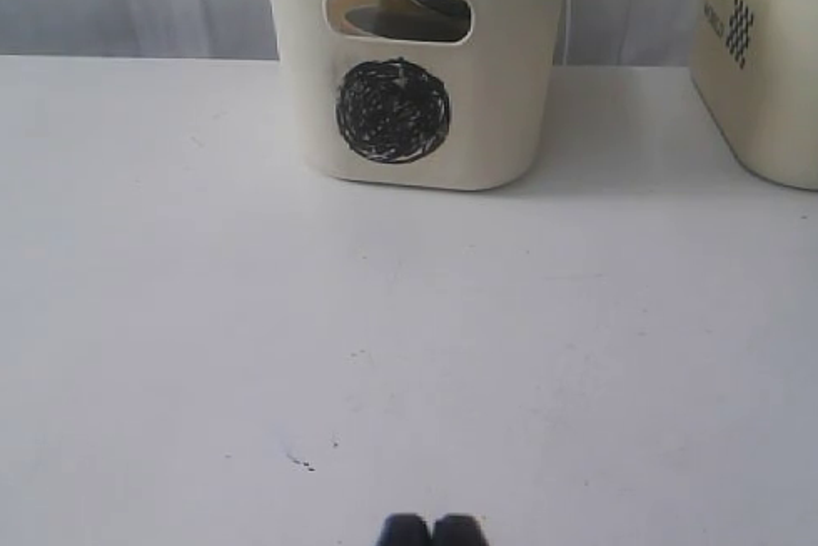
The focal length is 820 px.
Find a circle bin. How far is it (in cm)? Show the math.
Position in the image: (419, 91)
Edge pixels: (291, 91), (546, 91)
Size in the image = 546 − 291 = 255 px
Actual size ≈ 14.8 cm
Distance = focal length × actual size / size in the image = 820 × 14.8 / 255 = 47.6 cm
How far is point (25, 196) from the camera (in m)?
0.497
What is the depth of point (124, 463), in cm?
32.6
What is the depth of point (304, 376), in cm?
37.0
